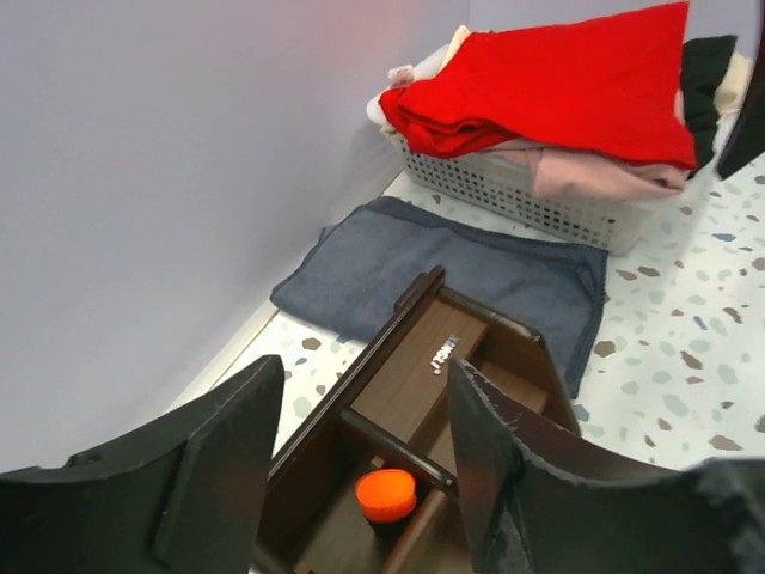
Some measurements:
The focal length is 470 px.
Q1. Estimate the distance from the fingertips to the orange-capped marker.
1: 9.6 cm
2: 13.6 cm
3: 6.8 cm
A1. 1

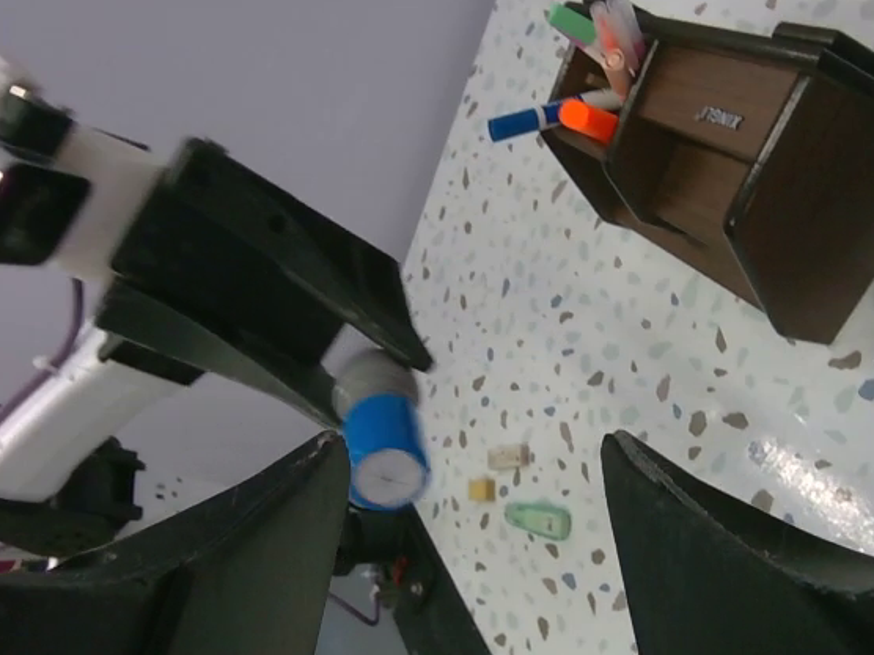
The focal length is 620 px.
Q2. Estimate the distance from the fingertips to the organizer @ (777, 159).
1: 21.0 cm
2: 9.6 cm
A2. 1

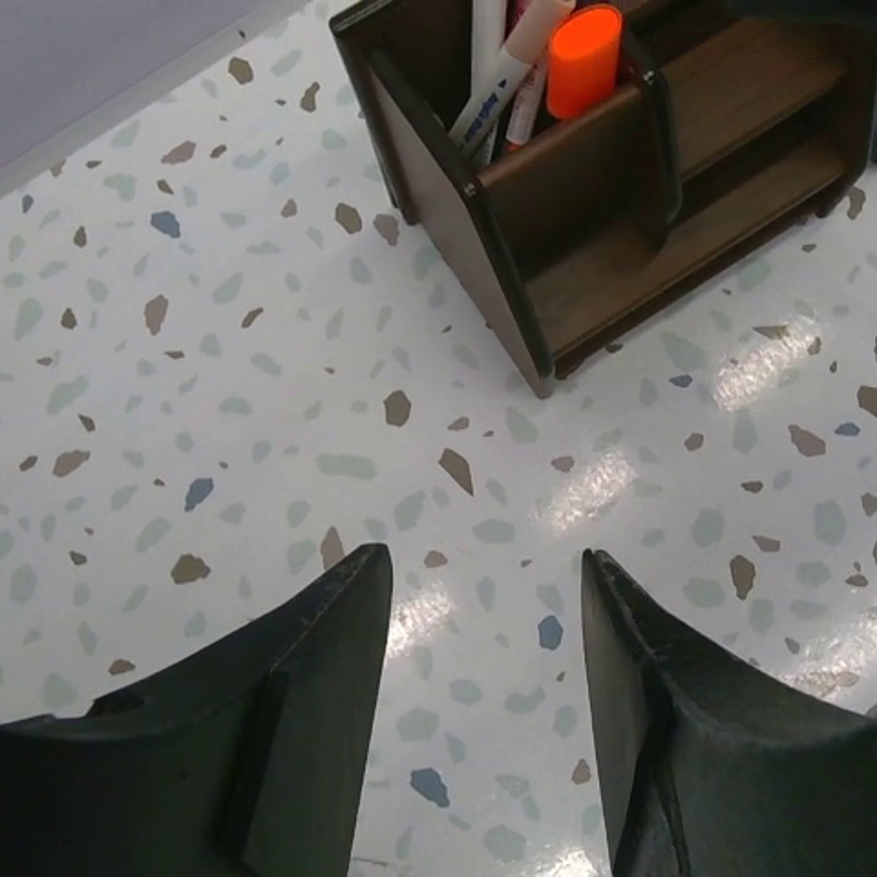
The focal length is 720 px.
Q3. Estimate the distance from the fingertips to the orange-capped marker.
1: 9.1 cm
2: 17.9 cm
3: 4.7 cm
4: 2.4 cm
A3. 2

